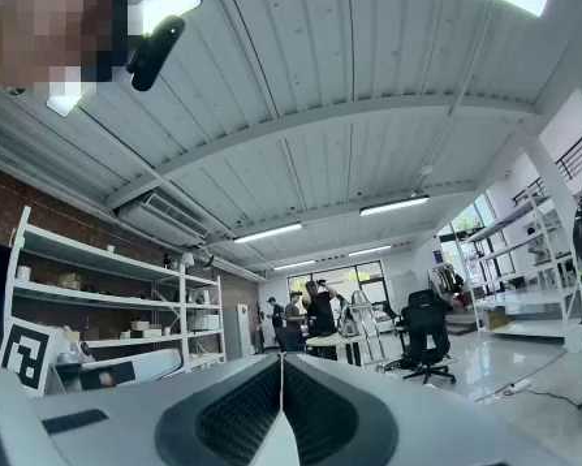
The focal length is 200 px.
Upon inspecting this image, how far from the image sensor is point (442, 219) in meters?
4.292

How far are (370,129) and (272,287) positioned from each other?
4.126 metres

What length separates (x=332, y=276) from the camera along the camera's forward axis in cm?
498.2

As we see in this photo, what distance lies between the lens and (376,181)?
3006 millimetres

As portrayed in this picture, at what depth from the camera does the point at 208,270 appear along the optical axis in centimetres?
339.8

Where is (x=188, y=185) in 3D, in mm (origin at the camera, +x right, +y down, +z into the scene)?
(-1342, -648, 2402)

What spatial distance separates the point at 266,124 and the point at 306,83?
531 mm

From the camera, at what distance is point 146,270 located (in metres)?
1.990

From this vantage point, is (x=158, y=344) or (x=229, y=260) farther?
(x=229, y=260)

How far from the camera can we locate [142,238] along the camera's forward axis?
2560 millimetres

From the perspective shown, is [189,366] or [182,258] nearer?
[189,366]

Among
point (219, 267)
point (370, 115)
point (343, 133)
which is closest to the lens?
point (370, 115)

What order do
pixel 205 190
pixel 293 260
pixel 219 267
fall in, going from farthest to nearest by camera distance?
pixel 293 260, pixel 219 267, pixel 205 190

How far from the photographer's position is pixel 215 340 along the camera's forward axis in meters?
3.199

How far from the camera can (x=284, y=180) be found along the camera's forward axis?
270.8cm

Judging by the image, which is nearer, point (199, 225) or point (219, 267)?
point (199, 225)

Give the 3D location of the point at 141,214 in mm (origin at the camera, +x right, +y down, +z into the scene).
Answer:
(-1922, -287, 2178)

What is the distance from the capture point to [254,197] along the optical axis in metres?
2.947

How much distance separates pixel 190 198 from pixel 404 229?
4582mm

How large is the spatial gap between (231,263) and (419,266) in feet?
15.846

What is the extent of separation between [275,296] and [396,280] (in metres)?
3.235

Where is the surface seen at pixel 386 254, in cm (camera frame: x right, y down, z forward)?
(255.6, 54.0, 498.6)

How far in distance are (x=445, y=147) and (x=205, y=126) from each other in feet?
10.146
